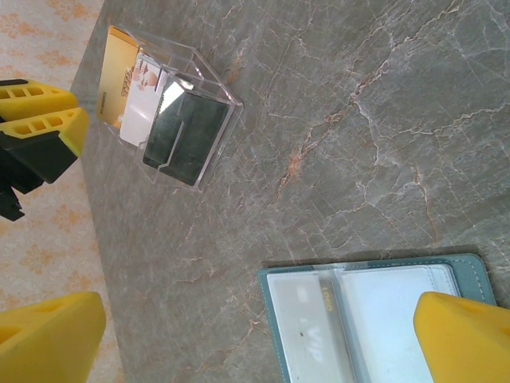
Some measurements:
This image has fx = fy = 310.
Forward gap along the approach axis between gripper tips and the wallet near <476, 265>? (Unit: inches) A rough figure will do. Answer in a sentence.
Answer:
The forward distance from the fingertips along the approach axis to the wallet near <476, 265> is 2 in.
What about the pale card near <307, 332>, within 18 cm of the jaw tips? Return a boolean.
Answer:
true
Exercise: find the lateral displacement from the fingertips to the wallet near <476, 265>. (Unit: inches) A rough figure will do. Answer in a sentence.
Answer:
Measured left/right from the fingertips, the wallet near <476, 265> sits 4 in to the right.
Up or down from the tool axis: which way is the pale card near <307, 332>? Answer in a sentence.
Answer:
For pointing at the pale card near <307, 332>, the required vertical shift in the gripper's own frame is down.
